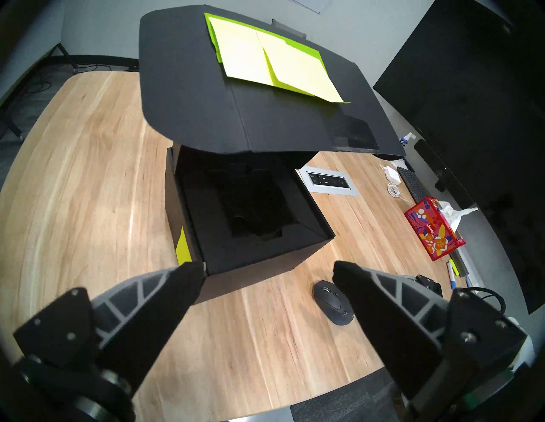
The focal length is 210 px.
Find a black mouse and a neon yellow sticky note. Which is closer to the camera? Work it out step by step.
Black mouse: pixel (332, 301), depth ≈ 40.8 cm
Neon yellow sticky note: pixel (182, 249), depth ≈ 27.9 cm
Comparison: 27.9 < 40.8
Closer: neon yellow sticky note
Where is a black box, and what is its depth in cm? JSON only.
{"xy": [247, 213], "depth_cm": 30.6}
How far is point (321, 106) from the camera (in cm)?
17.4
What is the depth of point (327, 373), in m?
0.35
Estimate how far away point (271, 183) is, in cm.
36.9
